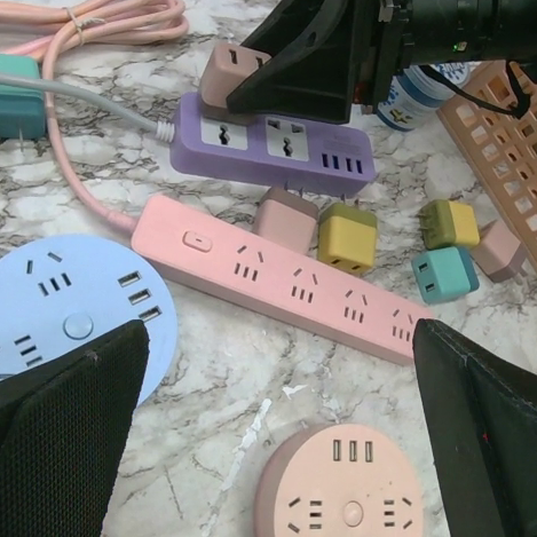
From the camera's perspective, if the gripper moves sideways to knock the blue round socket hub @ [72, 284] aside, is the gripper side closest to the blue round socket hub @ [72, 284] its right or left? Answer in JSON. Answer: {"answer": "left"}
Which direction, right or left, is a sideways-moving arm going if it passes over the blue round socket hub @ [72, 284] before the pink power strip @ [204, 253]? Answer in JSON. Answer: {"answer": "right"}
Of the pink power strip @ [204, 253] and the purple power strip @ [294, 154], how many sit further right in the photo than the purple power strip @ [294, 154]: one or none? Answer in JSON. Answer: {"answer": "none"}
